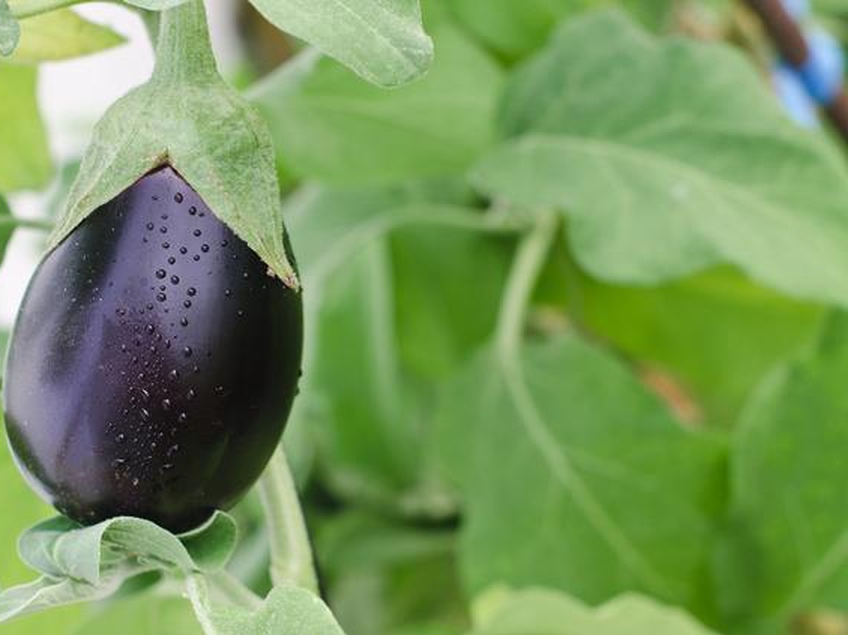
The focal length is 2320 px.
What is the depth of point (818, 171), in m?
1.063
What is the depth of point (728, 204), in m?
1.066
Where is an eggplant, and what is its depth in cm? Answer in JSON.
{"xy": [152, 362], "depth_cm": 73.8}
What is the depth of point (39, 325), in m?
0.746
